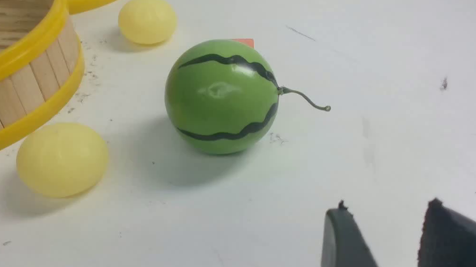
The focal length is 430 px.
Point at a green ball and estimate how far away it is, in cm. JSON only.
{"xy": [223, 96], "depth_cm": 25.2}
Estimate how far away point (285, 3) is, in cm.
46.7
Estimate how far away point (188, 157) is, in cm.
30.0
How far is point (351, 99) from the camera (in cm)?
34.0
